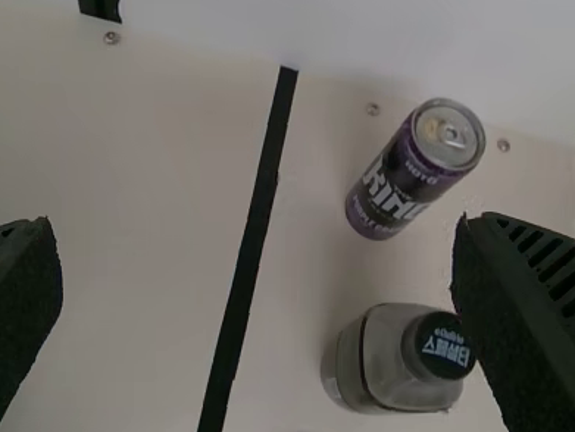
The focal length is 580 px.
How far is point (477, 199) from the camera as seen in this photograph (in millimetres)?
550

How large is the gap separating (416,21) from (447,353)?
0.284 metres

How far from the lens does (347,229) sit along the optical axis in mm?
512

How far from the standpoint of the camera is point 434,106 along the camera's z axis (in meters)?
0.391

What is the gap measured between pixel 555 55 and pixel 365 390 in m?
0.324

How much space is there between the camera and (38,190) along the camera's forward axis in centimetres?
47.2

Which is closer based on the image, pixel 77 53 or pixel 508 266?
pixel 508 266

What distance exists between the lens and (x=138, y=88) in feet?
1.710

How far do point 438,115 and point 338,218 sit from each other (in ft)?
0.509

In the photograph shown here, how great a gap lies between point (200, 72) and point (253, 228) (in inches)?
6.30

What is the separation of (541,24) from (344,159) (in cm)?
20.0

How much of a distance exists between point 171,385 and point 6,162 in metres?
0.226

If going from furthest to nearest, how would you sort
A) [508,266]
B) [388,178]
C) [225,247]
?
[225,247] > [388,178] > [508,266]

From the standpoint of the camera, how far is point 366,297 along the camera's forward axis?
49.4 centimetres

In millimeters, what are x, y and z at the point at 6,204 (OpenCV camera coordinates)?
(-224, -9, 463)

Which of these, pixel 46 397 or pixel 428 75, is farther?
pixel 428 75

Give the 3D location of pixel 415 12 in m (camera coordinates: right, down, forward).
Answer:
(0.104, -0.166, 0.462)

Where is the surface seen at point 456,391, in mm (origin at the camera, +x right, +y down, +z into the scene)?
(103, 106, 352)

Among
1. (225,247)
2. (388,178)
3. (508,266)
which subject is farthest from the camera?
(225,247)

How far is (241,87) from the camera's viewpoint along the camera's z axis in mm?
542

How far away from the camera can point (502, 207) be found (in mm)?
553

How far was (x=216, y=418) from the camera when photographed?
439 millimetres

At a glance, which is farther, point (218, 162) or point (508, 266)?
point (218, 162)
